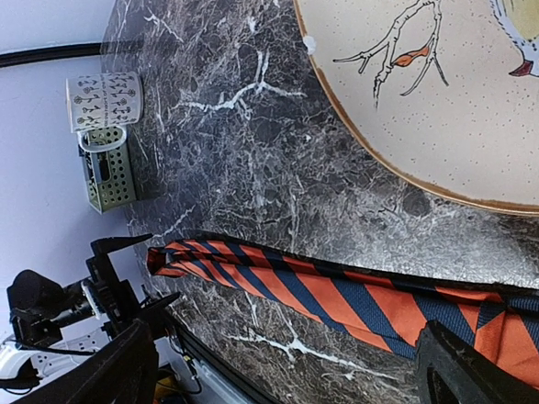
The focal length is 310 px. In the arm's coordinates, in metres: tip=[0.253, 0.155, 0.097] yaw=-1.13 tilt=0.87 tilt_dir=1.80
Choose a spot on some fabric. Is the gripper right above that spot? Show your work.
Fabric: pixel (531, 334)
Spot straight below the gripper: (418, 252)
Offset right in the picture ≈ 0.071 m
Offset up in the picture ≈ -0.017 m
Picture right, in the arm's axes = (cos(yaw), sin(yaw)) = (cos(-1.13), sin(-1.13)) = (0.427, -0.904)
Picture up, in the arm's axes = (-sin(yaw), cos(yaw)) = (0.904, 0.427)
Move = offset right × picture right + offset up × picture up = 0.071 × (0.427, -0.904) + (-0.017) × (0.904, 0.427) = (0.015, -0.071) m
Goal = tip + move = (0.253, 0.155) + (0.015, -0.071) = (0.268, 0.084) m
Length of the move = √(0.015² + (-0.071)²) = 0.073 m
Lined up (within 0.02 m)? 0.073 ≥ 0.02, so no
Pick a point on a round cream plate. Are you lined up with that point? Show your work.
Round cream plate: pixel (454, 68)
Spot straight below the gripper: (418, 252)
Offset right in the picture ≈ 0.014 m
Offset up in the picture ≈ 0.090 m
Picture right, in the arm's axes = (cos(yaw), sin(yaw)) = (cos(-1.13), sin(-1.13)) = (0.427, -0.904)
Picture up, in the arm's axes = (-sin(yaw), cos(yaw)) = (0.904, 0.427)
Move = offset right × picture right + offset up × picture up = 0.014 × (0.427, -0.904) + 0.090 × (0.904, 0.427) = (0.087, 0.026) m
Goal = tip + move = (0.253, 0.155) + (0.087, 0.026) = (0.340, 0.181) m
Length of the move = √(0.087² + 0.026²) = 0.091 m
Lined up (within 0.02 m)? 0.091 ≥ 0.02, so no
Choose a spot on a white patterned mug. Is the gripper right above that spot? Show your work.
White patterned mug: pixel (103, 100)
Spot straight below the gripper: (418, 252)
Offset right in the picture ≈ -0.435 m
Offset up in the picture ≈ 0.086 m
Picture right, in the arm's axes = (cos(yaw), sin(yaw)) = (cos(-1.13), sin(-1.13)) = (0.427, -0.904)
Picture up, in the arm's axes = (-sin(yaw), cos(yaw)) = (0.904, 0.427)
Move = offset right × picture right + offset up × picture up = -0.435 × (0.427, -0.904) + 0.086 × (0.904, 0.427) = (-0.108, 0.430) m
Goal = tip + move = (0.253, 0.155) + (-0.108, 0.430) = (0.145, 0.585) m
Length of the move = √((-0.108)² + 0.430²) = 0.443 m
Lined up (within 0.02 m)? 0.443 ≥ 0.02, so no
